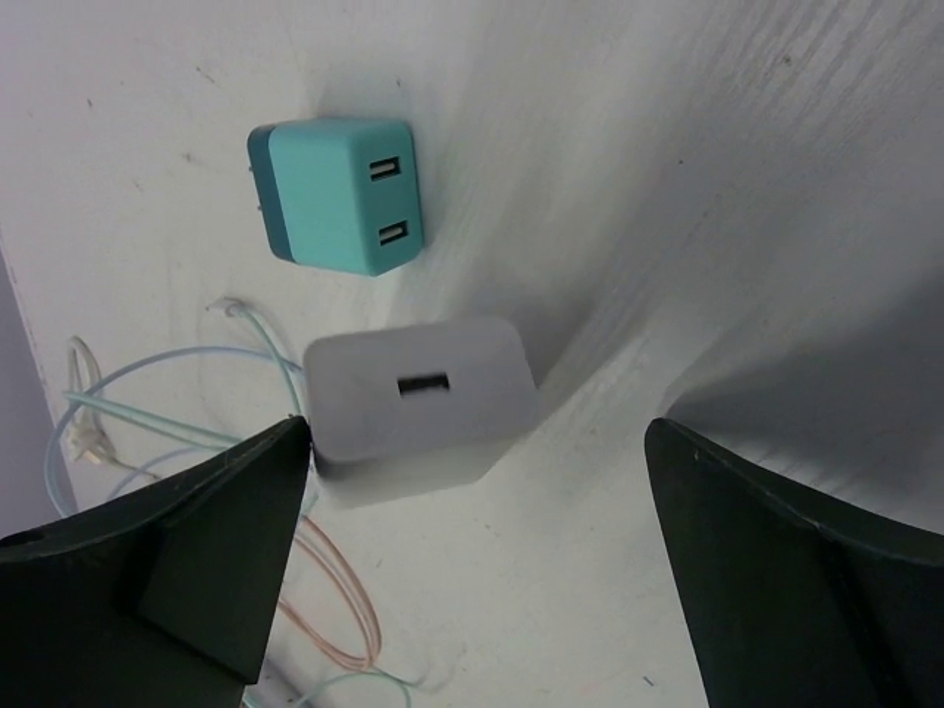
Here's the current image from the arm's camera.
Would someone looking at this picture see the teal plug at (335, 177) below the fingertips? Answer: No.
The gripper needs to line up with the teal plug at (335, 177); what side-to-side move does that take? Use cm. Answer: It comes to 3.8 centimetres left.
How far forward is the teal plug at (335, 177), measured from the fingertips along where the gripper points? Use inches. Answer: Something like 2.1 inches.
